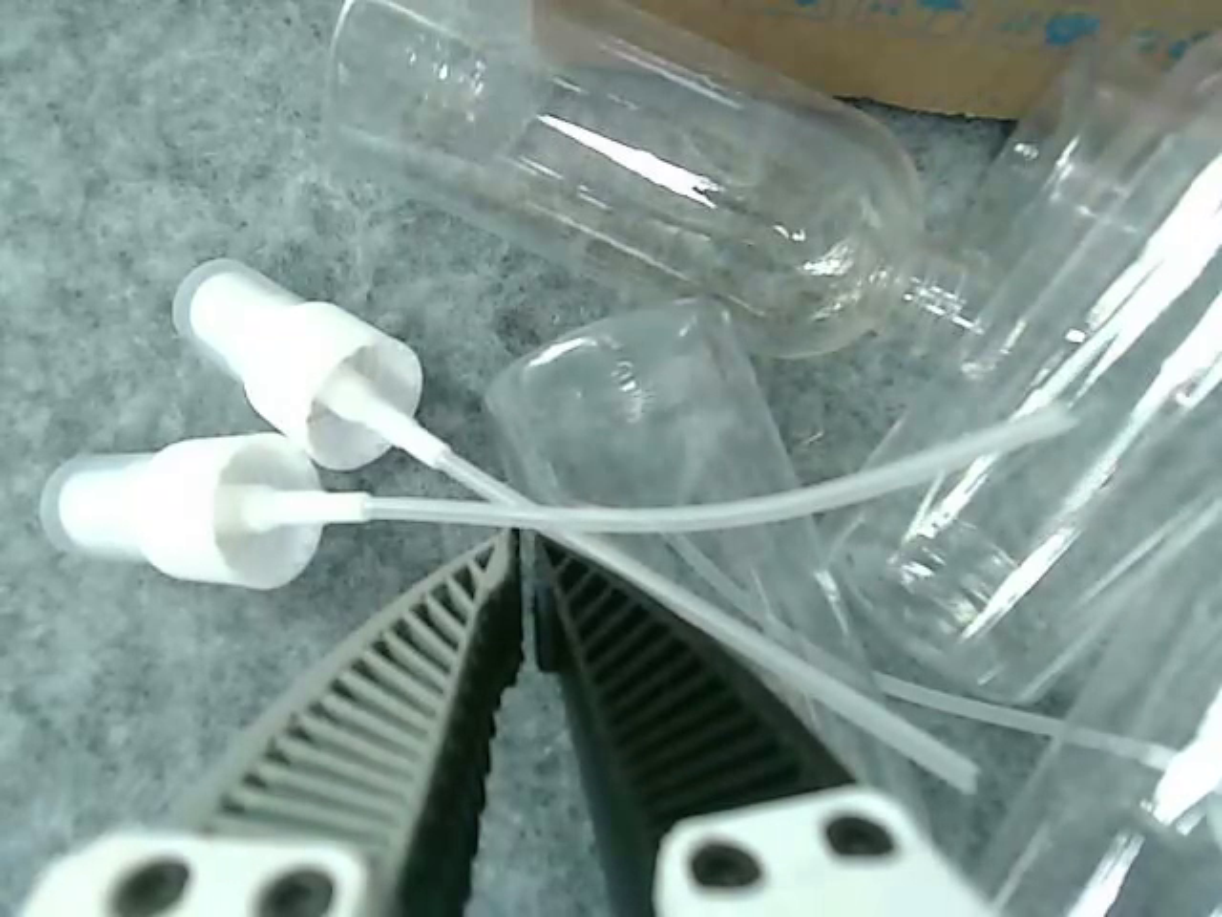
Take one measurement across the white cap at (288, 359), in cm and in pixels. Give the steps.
True size: about 2.2 cm
Opposite edges: (254, 407), (329, 304)
Size in the image = sqrt((329 - 254)^2 + (407 - 304)^2) = 127 px
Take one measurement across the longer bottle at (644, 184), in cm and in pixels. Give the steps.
True size: about 5.0 cm
Opposite edges: (602, 277), (708, 47)
Size in the image = sqrt((708 - 602)^2 + (277 - 47)^2) = 253 px
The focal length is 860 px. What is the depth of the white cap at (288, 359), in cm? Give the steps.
Depth = focal length * true size / size in the image = 860 * 2.2 / 127 = 14.9 cm
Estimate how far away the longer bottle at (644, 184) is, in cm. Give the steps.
Depth = focal length * true size / size in the image = 860 * 5.0 / 253 = 17.0 cm
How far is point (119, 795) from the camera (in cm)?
15.6
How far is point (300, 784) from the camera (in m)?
0.08
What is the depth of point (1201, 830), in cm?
14.0
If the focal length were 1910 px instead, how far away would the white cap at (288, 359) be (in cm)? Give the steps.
Depth = focal length * true size / size in the image = 1910 * 2.2 / 127 = 33.1 cm
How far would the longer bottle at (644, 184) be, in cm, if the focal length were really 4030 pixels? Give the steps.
Depth = focal length * true size / size in the image = 4030 * 5.0 / 253 = 79.6 cm
